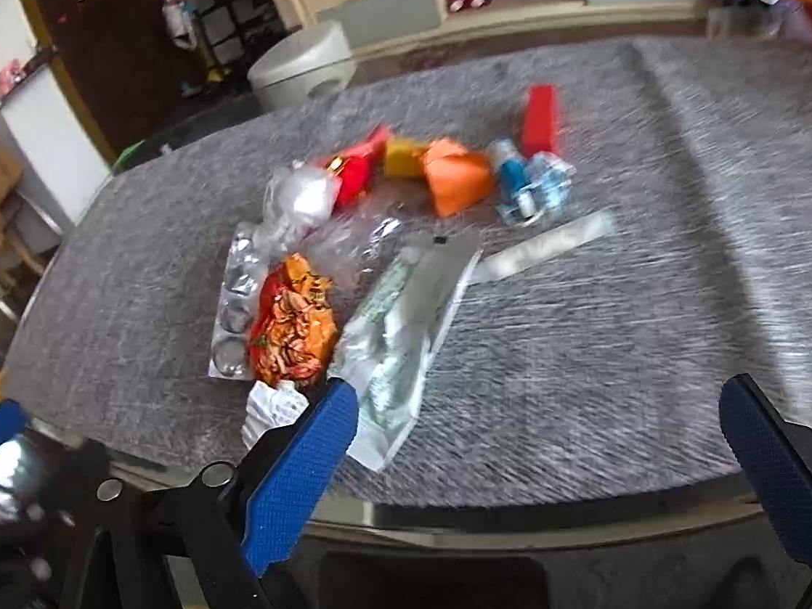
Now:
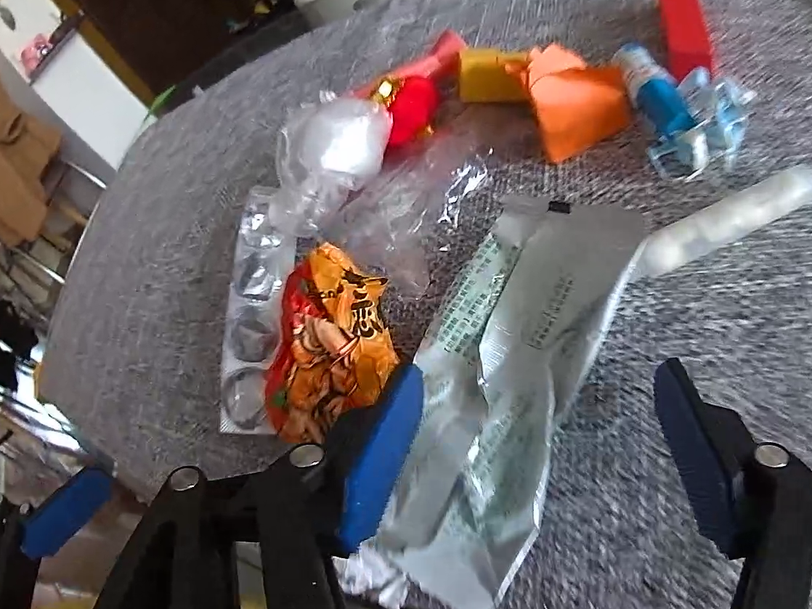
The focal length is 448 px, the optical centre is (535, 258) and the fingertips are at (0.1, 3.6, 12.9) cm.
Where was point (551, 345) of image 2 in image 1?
[428, 320]
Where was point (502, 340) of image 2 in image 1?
[401, 316]
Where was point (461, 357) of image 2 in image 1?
[375, 325]
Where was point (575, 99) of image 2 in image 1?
[455, 174]
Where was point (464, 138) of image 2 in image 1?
[385, 199]
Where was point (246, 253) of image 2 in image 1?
[234, 265]
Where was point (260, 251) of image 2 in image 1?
[244, 264]
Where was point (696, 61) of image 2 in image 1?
[539, 149]
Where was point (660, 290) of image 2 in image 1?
[500, 289]
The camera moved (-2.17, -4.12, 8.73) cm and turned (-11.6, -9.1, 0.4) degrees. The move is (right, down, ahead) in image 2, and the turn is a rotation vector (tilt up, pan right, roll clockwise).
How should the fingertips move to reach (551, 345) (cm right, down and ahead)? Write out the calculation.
Match in image 1: (428, 320)
Lens distortion: small
Without the rotation = (428, 320) rotated by (11.6, 9.1, -0.4) degrees = (502, 229)
Shift in y = 229 − 345 = -116 px
Pixels from centre = 229 − 258 = -29 px
Depth = (focal length × move down − pixels from centre × move ahead) ÷ shift = (448 × (-4.12) − (-29) × 8.73) ÷ (-116) = (-1845.76 − (-253.17)) ÷ (-116) = -1592.59 ÷ (-116) = 13.7 cm
Right of the camera = (x − centre x) × depth ÷ focal length = (551 − 535) × 13.7 ÷ 448 = 0.5 cm
Down from the camera = (y − centre y) × depth ÷ focal length = (345 − 258) × 13.7 ÷ 448 = 2.7 cm
From the fingertips = (right, down, depth) − fingertips = (0.5, 2.7, 13.7) − (0.1, 3.6, 12.9) = (0.4, -0.9, 0.8) cm
Between the fingers? maybe
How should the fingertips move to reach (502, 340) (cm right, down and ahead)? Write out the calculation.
Match in image 1: (401, 316)
Lens distortion: small
Without the rotation = (401, 316) rotated by (11.6, 9.1, -0.4) degrees = (476, 225)
Shift in y = 225 − 340 = -115 px
Pixels from centre = 225 − 258 = -33 px
Depth = (focal length × move down − pixels from centre × move ahead) ÷ shift = (448 × (-4.12) − (-33) × 8.73) ÷ (-115) = (-1845.76 − (-288.09)) ÷ (-115) = -1557.67 ÷ (-115) = 13.5 cm
Right of the camera = (x − centre x) × depth ÷ focal length = (502 − 535) × 13.5 ÷ 448 = -1.0 cm
Down from the camera = (y − centre y) × depth ÷ focal length = (340 − 258) × 13.5 ÷ 448 = 2.5 cm
From the fingertips = (right, down, depth) − fingertips = (-1.0, 2.5, 13.5) − (0.1, 3.6, 12.9) = (-1.1, -1.1, 0.6) cm
Between the fingers? maybe
